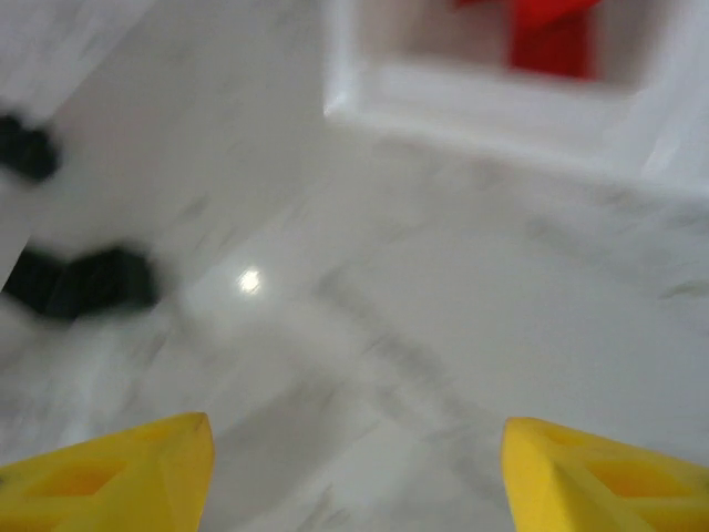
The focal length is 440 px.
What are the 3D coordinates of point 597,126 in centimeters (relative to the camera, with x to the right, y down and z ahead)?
(8.2, -4.8, 14.6)

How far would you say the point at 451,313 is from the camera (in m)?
0.19

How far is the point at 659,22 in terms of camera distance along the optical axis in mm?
156

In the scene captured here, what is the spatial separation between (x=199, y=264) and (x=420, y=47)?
0.503 feet

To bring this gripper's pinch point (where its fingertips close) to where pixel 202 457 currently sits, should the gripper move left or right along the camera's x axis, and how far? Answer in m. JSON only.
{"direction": "left", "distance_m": 0.032}

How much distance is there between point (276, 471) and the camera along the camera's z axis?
0.19 meters

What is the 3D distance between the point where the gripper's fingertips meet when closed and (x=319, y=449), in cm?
10.6

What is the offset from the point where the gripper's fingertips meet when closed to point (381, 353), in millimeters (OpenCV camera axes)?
(11, 0, 97)

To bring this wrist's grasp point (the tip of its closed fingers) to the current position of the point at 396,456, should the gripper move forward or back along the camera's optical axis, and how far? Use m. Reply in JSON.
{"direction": "forward", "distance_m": 0.088}

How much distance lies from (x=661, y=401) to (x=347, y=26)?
18.3 centimetres

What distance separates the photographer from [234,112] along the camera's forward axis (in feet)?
0.77

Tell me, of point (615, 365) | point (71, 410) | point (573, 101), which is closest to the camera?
point (573, 101)

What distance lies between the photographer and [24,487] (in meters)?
0.06

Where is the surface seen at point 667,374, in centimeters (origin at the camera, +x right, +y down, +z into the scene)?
(11.8, 3.9, 16.3)

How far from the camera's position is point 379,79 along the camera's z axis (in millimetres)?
168

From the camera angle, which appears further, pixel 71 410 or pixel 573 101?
pixel 71 410

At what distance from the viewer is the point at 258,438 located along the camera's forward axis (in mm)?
196

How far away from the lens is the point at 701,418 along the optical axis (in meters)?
0.16

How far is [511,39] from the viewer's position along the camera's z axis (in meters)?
0.17

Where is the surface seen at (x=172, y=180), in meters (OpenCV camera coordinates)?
(-0.098, -0.048, 0.235)

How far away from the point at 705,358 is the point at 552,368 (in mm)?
54

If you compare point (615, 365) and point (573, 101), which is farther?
point (615, 365)

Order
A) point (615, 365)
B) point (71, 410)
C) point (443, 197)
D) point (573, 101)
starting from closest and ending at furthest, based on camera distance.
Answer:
point (573, 101) < point (615, 365) < point (443, 197) < point (71, 410)

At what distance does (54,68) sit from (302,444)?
276 mm

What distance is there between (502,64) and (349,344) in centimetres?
14.6

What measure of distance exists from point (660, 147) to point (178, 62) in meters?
0.24

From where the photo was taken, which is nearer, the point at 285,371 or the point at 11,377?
the point at 285,371
